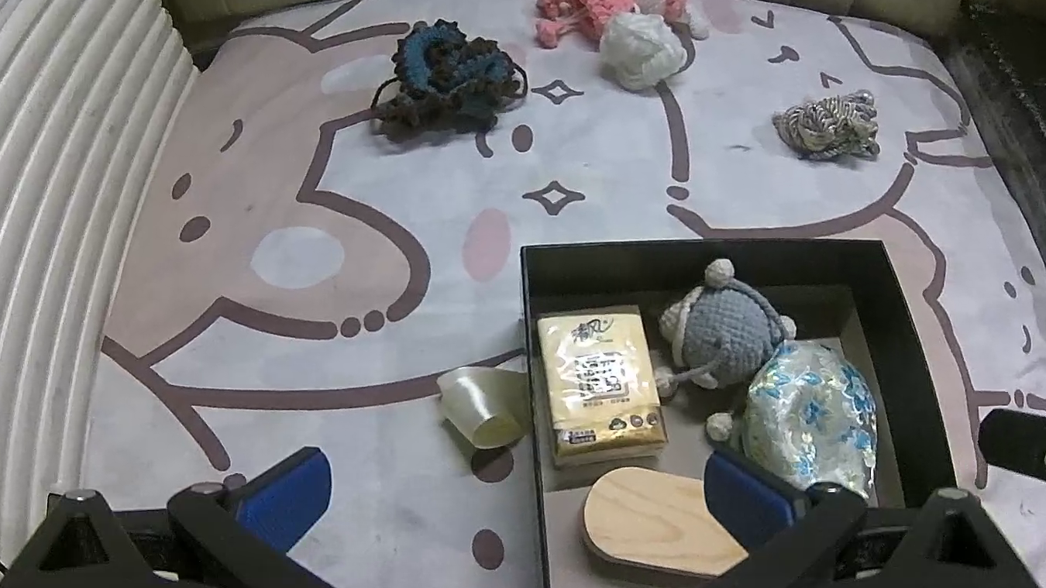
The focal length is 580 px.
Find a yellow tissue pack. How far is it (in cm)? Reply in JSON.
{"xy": [597, 367], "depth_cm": 27.2}
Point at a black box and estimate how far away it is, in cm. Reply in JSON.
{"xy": [843, 297], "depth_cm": 29.8}
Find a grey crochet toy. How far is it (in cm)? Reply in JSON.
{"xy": [722, 332], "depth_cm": 25.6}
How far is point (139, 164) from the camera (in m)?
0.368
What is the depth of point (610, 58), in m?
0.382
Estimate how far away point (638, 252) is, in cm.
26.8
